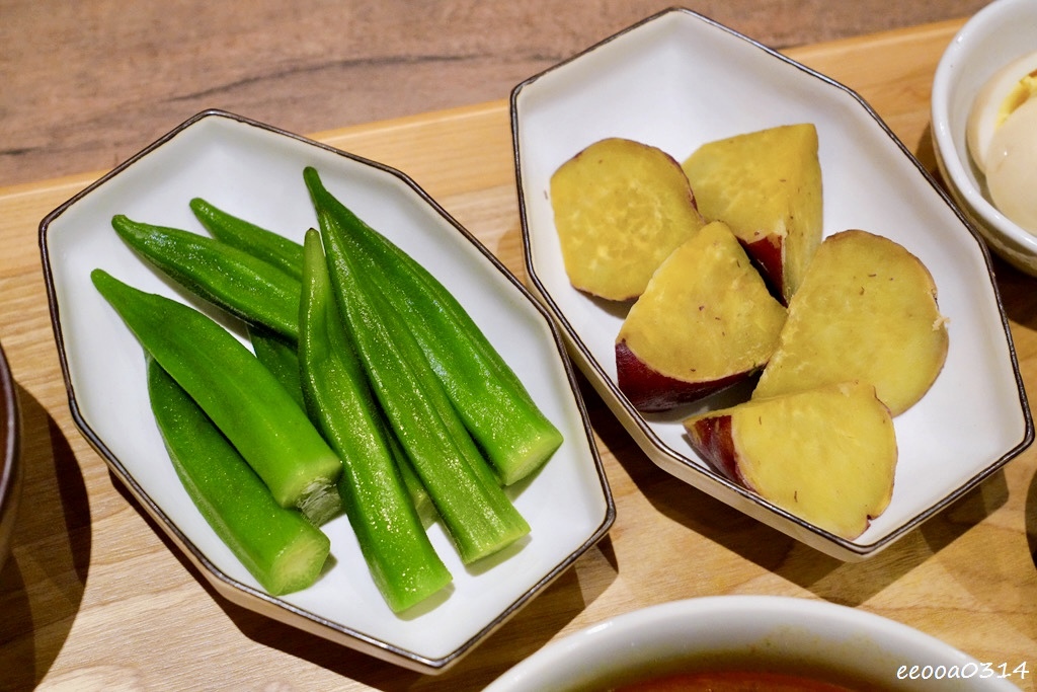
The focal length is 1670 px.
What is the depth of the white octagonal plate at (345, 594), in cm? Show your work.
Opposite edges: (133, 156), (525, 606)
True span: about 15.5 cm
Apparent span = sqrt((525 - 133)^2 + (606 - 156)^2) = 597 px
Depth = focal length * true span / apparent span = 1670 * 15.5 / 597 = 43.4 cm
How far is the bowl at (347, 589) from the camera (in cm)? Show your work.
Opposite edges: (130, 159), (517, 612)
True span: about 15.5 cm
Apparent span = sqrt((517 - 130)^2 + (612 - 159)^2) = 596 px
Depth = focal length * true span / apparent span = 1670 * 15.5 / 596 = 43.4 cm
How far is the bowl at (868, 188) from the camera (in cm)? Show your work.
Opposite edges: (594, 45), (942, 511)
True span: about 15.8 cm
Apparent span = sqrt((942 - 594)^2 + (511 - 45)^2) = 582 px
Depth = focal length * true span / apparent span = 1670 * 15.8 / 582 = 45.3 cm
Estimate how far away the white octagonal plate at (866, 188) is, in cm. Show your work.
Opposite edges: (589, 48), (936, 513)
True span: about 15.7 cm
Apparent span = sqrt((936 - 589)^2 + (513 - 48)^2) = 580 px
Depth = focal length * true span / apparent span = 1670 * 15.7 / 580 = 45.2 cm
